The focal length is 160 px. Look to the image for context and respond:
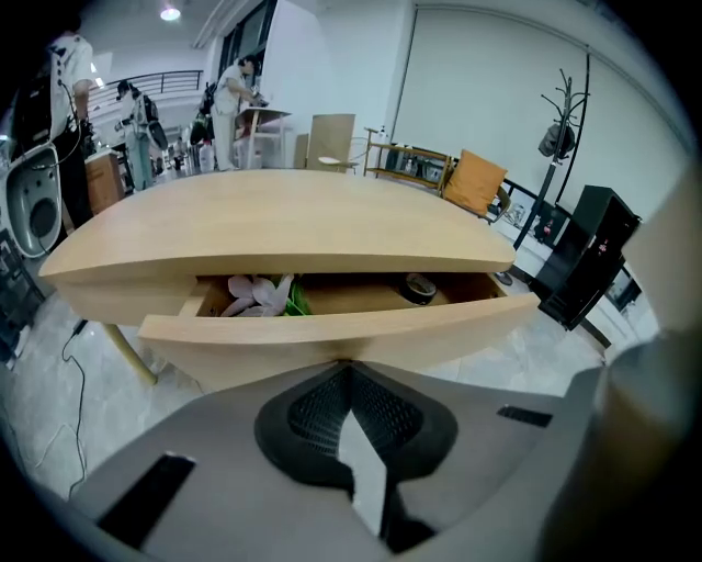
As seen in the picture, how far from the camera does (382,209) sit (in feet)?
0.61

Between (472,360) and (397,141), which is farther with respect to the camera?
(397,141)

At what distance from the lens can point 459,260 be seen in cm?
13.6

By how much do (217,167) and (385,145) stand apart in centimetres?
207.7

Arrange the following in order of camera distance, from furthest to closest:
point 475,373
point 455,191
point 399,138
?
point 399,138, point 455,191, point 475,373

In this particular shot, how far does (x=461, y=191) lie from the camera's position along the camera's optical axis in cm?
100.9

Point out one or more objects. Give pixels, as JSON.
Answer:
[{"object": "white flower", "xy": [255, 292]}, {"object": "tape roll", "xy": [417, 288]}]

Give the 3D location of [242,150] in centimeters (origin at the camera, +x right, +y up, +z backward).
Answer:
(-141.8, 174.1, -164.6)

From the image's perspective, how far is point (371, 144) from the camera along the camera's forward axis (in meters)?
1.14

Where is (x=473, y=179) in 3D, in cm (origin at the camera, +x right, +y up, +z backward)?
(93.2, 77.0, -96.5)

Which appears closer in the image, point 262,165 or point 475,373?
point 475,373

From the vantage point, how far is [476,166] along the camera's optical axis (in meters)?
0.94

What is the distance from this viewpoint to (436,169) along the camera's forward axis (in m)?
1.53

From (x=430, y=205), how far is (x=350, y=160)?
175.8cm

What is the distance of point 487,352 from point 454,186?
1142mm

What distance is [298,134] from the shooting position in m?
1.73

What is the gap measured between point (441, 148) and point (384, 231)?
1823 millimetres

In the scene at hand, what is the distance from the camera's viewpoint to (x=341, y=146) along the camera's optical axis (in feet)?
5.06
